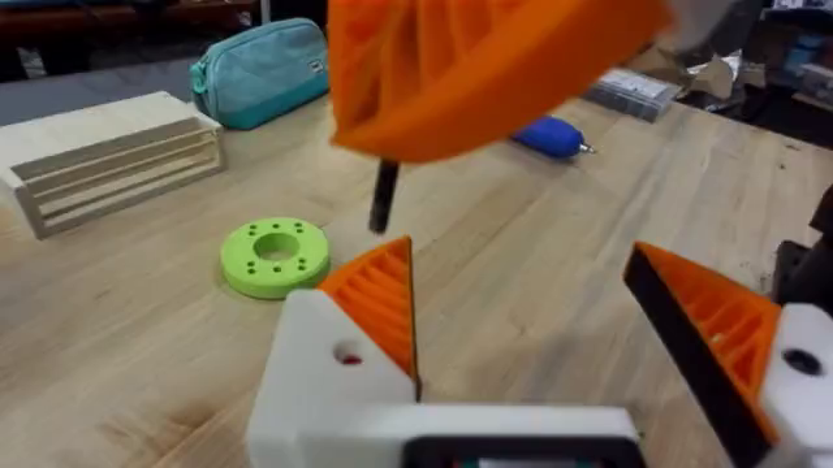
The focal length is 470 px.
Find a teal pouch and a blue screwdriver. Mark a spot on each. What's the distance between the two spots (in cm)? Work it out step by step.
Teal pouch: pixel (258, 73), depth ≈ 59.2 cm
Blue screwdriver: pixel (551, 135), depth ≈ 60.7 cm
Difference across the image ≈ 37.8 cm
Depth difference = 60.7 − 59.2 = 1.5 cm
Distance = √(difference across the image² + depth difference²) = √(37.8² + 1.5²) = 37.8 cm
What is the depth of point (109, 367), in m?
0.313
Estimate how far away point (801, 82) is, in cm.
145.9
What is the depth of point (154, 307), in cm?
35.7
